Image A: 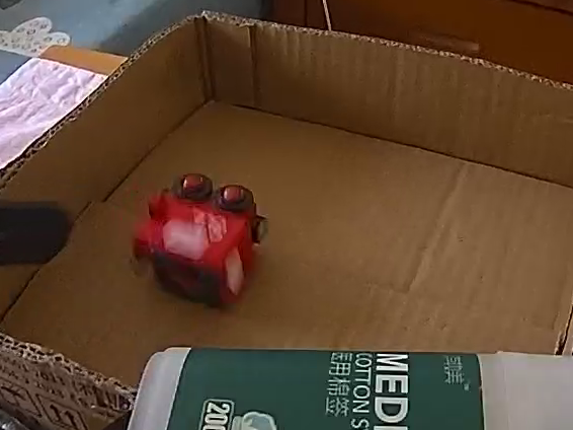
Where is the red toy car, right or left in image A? left
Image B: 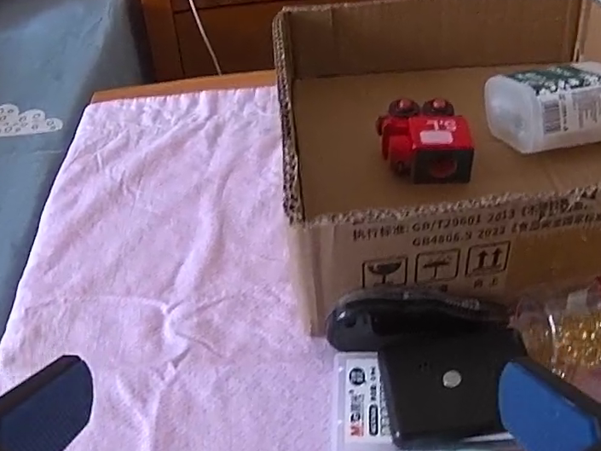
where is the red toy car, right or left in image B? right
